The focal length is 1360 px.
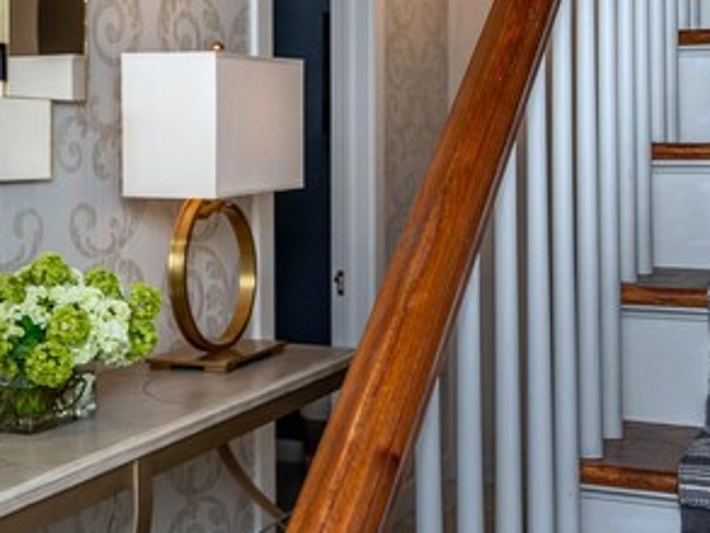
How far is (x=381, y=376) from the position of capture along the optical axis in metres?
1.08

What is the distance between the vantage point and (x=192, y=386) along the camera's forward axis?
2767mm

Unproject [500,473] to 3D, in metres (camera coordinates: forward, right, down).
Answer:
(1.40, 0.15, 0.21)

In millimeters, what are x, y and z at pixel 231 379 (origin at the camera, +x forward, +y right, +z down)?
(2853, -260, 237)

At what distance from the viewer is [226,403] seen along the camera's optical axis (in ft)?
8.55

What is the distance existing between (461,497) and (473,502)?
16 mm

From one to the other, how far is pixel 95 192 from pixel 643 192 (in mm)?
1342

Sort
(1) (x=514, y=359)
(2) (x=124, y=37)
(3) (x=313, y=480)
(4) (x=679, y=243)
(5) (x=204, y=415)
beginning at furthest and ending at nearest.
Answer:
(2) (x=124, y=37)
(5) (x=204, y=415)
(4) (x=679, y=243)
(1) (x=514, y=359)
(3) (x=313, y=480)

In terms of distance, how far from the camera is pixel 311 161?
5.46 meters

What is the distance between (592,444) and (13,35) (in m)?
1.44

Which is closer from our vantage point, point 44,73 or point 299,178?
point 44,73

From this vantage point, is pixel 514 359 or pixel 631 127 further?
pixel 631 127

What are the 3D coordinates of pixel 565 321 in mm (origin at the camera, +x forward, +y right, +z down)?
(1565, 237, 61)

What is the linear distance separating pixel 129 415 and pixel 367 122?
2.22 metres

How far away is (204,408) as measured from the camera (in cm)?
255

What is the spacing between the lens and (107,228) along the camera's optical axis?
2.99m

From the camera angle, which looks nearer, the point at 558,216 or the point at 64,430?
the point at 558,216

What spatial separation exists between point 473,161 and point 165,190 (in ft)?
5.47

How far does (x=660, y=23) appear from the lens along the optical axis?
6.91ft

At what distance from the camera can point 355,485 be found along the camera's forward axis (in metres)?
1.01

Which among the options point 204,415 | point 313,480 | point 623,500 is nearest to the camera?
point 313,480

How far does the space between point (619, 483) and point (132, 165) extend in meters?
1.53

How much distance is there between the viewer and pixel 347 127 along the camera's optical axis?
4512mm
